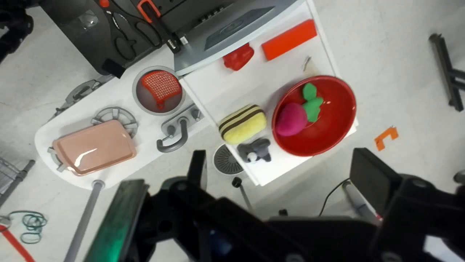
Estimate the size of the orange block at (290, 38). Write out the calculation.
True span ≈ 9.1 cm
Edge pixels: (264, 53), (314, 26)
Span in pixels = √((314 − 264)² + (53 − 26)²) = 57 px
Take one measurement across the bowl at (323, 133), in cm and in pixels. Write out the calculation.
True span ≈ 15.6 cm
Edge pixels: (275, 140), (352, 91)
Span in pixels = √((352 − 275)² + (140 − 91)²) = 91 px
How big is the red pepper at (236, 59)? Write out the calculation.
True span ≈ 5.1 cm
Edge pixels: (225, 66), (253, 50)
Span in pixels = √((253 − 225)² + (66 − 50)²) = 32 px
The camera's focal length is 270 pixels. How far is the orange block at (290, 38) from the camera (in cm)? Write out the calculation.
Depth = focal length × true span / span in pixels = 270 × 9.1 / 57 = 43.1 cm
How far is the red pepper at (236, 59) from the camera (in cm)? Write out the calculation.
Depth = focal length × true span / span in pixels = 270 × 5.1 / 32 = 43.0 cm
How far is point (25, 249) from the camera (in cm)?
153.4
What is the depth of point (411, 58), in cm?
146.2
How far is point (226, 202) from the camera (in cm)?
9.6
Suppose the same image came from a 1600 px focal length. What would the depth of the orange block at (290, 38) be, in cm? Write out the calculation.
Depth = focal length × true span / span in pixels = 1600 × 9.1 / 57 = 255.4 cm
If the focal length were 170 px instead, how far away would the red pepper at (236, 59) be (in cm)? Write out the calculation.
Depth = focal length × true span / span in pixels = 170 × 5.1 / 32 = 27.1 cm
